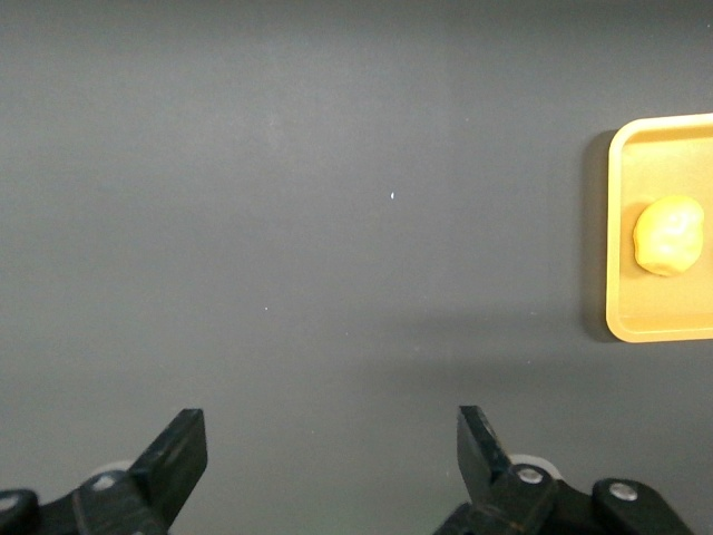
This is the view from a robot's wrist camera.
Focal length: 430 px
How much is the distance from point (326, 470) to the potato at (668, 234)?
519 mm
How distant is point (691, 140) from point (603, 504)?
576 mm
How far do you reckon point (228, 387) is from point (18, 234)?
343 mm
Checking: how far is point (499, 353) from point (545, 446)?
146 mm
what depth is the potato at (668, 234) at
481 mm
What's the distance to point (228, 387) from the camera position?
585 mm
